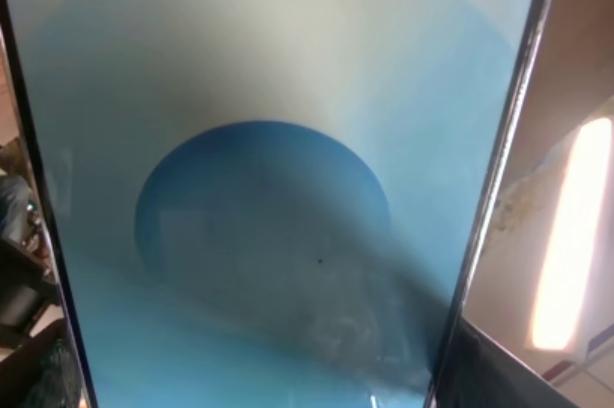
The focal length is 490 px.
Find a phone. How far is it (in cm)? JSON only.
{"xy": [267, 62], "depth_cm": 6.6}
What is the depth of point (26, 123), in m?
0.069
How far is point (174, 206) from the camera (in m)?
0.075
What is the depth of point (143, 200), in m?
0.074
